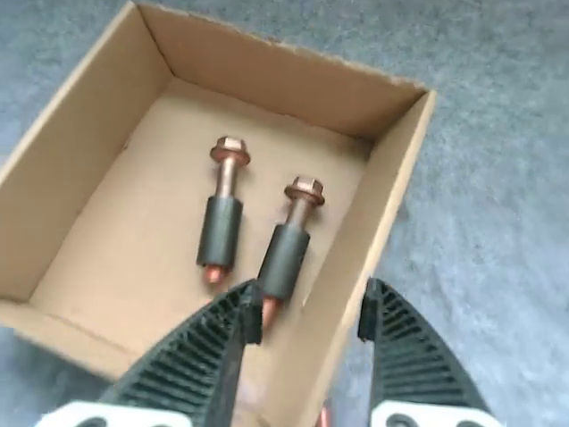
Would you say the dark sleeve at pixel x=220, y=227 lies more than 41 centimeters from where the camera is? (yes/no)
No
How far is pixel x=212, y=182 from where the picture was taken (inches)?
Its depth is about 8.5 inches.
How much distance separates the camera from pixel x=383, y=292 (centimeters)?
Its depth is about 11.7 centimeters.
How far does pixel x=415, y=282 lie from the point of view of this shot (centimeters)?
19.3 centimeters, roughly.
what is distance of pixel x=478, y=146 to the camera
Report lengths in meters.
It's 0.217 meters away.
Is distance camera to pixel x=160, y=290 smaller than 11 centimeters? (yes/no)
No
